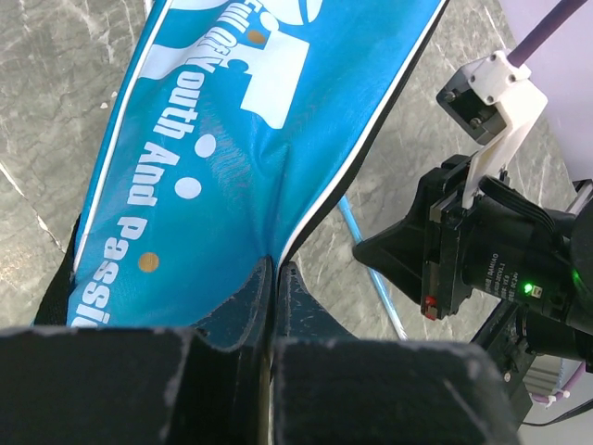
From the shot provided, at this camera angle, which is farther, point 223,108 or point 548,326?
point 548,326

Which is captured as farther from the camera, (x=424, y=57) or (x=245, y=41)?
(x=424, y=57)

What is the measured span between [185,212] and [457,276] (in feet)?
0.540

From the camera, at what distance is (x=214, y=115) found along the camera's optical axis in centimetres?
17.6

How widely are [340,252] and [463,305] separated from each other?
0.175 metres

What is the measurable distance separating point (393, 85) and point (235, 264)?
0.392 feet

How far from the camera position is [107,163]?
0.176 metres

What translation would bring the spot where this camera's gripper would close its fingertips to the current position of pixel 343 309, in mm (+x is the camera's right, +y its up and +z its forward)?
(48, -56, 166)

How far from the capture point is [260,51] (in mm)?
193

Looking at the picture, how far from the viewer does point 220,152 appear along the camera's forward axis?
0.172 m

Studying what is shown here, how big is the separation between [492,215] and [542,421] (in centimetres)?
38.3

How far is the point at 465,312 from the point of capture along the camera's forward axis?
0.394 meters

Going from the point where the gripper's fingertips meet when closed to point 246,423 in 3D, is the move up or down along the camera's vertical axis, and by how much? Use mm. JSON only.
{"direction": "down", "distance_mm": 20}

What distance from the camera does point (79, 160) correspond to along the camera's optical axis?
228mm

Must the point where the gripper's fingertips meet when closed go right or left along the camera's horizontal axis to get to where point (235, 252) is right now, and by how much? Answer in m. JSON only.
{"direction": "left", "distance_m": 0.021}

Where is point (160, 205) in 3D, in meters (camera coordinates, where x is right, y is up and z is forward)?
(-0.062, 0.009, 0.167)

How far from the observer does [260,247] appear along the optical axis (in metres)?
0.160

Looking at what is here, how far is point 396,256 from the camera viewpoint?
0.277 meters

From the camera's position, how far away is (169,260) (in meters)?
0.162

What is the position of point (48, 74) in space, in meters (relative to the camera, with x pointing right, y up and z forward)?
(-0.154, 0.094, 0.224)

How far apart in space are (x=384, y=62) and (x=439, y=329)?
284 mm

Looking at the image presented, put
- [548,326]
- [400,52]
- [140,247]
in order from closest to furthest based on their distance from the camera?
[140,247]
[400,52]
[548,326]

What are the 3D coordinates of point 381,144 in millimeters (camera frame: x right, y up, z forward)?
(85, 79, 357)

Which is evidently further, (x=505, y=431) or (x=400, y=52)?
(x=400, y=52)

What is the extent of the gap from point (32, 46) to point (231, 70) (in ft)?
0.450

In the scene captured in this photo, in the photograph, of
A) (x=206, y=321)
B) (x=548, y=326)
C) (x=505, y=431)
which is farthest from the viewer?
(x=548, y=326)

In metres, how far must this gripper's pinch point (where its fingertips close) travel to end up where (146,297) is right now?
0.062
